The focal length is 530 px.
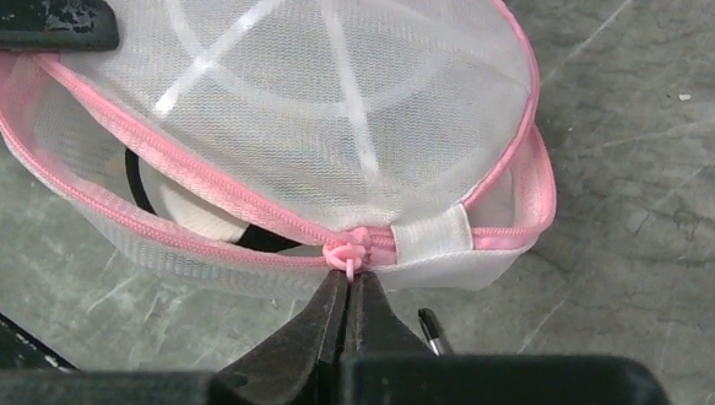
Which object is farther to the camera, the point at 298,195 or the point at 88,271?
the point at 88,271

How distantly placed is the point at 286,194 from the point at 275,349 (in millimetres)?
65

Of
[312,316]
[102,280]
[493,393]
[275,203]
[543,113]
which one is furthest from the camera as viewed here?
[102,280]

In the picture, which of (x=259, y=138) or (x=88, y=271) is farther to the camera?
(x=88, y=271)

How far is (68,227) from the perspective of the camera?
33.2 centimetres

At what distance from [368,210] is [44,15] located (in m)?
0.101

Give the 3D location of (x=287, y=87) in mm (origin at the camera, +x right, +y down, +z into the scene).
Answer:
(-20, -32, 152)

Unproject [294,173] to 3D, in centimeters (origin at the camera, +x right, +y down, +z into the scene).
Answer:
(-1.7, -0.8, 14.8)

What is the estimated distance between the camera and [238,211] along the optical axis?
0.472ft

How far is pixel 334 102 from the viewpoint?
15.2cm

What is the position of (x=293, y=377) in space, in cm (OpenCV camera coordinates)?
(-0.9, 2.5, 7.5)

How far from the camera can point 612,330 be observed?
0.715ft

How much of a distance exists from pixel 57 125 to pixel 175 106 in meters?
0.033

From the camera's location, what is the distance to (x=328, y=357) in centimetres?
8.4

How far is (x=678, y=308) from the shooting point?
0.211 metres

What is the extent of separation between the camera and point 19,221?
34.8cm

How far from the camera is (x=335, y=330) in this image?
0.319 ft

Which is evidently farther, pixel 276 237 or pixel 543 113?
pixel 543 113

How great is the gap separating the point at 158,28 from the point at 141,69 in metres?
0.013

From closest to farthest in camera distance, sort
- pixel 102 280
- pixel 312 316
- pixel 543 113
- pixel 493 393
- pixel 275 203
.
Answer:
1. pixel 493 393
2. pixel 312 316
3. pixel 275 203
4. pixel 543 113
5. pixel 102 280

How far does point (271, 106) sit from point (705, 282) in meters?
0.185

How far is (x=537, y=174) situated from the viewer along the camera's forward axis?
0.546ft

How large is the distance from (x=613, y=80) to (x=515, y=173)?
106 mm
